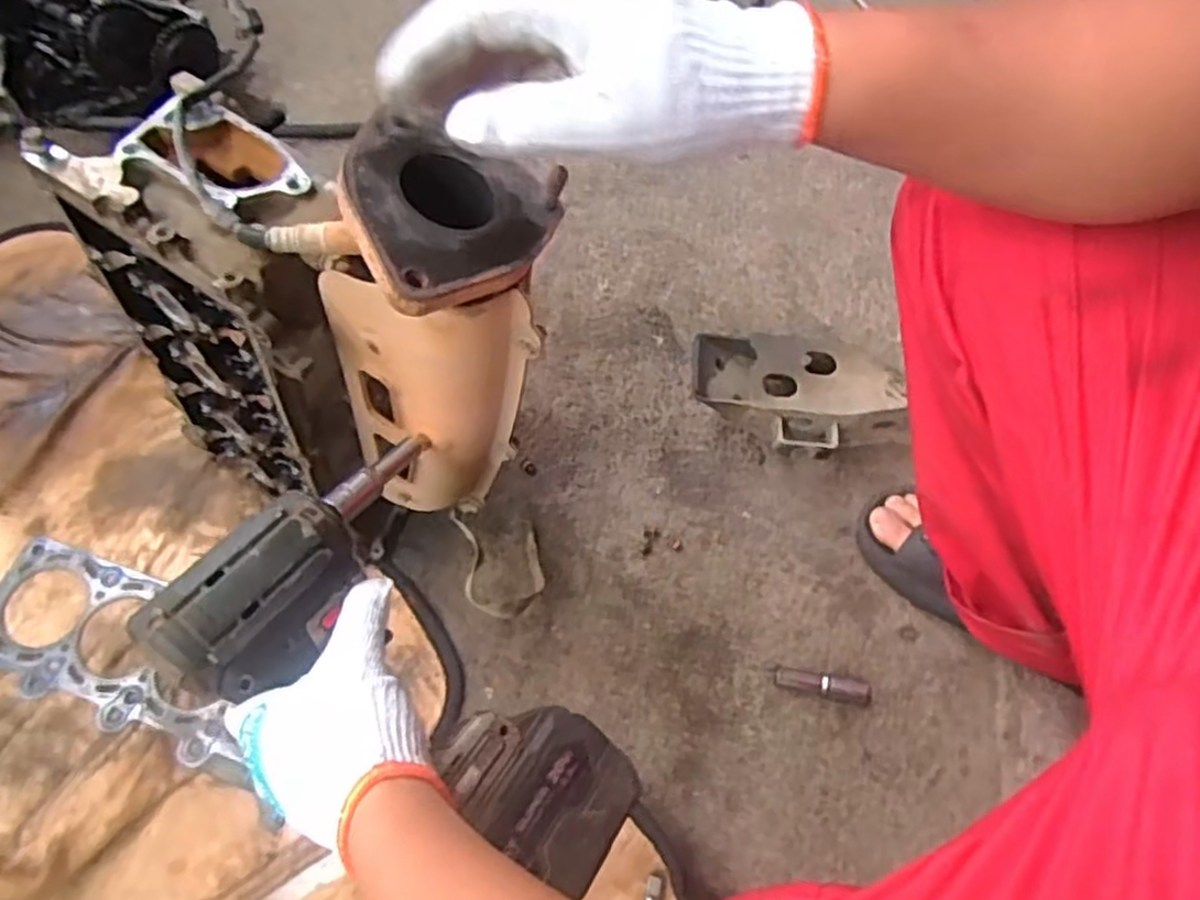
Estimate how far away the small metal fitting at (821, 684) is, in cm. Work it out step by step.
Edge pixels: (772, 676), (872, 694)
Real size ≈ 8.9 cm
Size in the image = √((872 - 772)² + (694 - 676)²) = 102 px
Focal length ≈ 770 px
Depth = focal length · real size / size in the image = 770 · 8.9 / 102 = 67.2 cm
